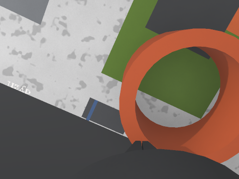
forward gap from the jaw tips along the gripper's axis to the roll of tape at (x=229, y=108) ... 27 millimeters
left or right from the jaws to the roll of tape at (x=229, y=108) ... Right
